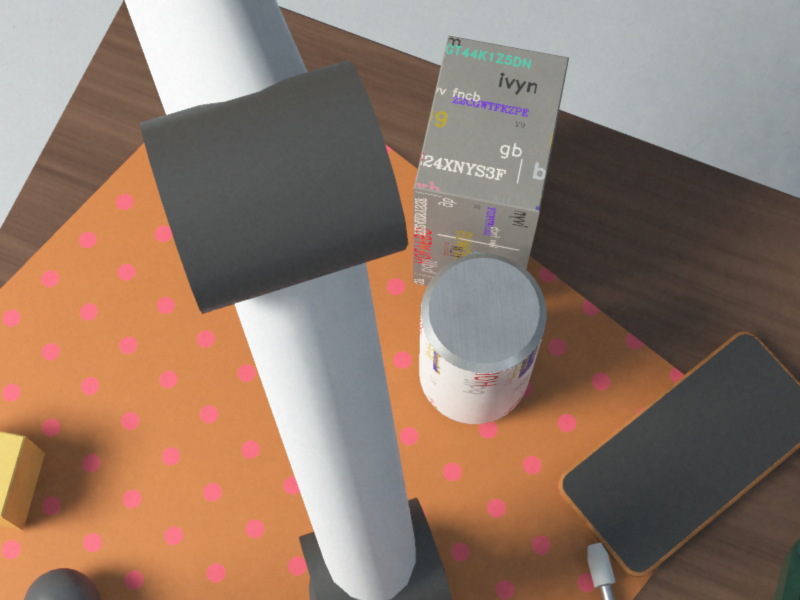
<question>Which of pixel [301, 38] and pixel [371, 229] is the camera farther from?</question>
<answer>pixel [301, 38]</answer>
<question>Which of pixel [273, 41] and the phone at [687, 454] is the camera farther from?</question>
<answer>phone at [687, 454]</answer>
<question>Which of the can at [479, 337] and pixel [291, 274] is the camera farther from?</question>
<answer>can at [479, 337]</answer>
